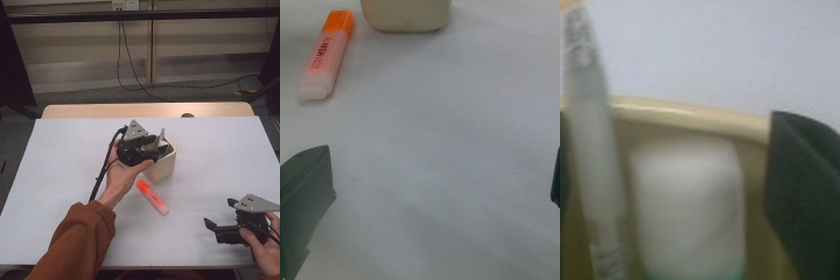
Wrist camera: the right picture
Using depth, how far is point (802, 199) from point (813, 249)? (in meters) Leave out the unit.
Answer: 0.009
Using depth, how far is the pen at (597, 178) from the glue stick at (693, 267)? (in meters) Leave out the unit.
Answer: 0.027
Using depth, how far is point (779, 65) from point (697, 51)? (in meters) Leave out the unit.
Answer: 0.057
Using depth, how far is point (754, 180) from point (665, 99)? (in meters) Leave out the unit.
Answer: 0.194
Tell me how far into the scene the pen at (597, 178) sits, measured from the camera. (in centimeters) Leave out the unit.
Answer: 9.7
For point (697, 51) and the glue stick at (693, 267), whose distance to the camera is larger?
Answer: point (697, 51)
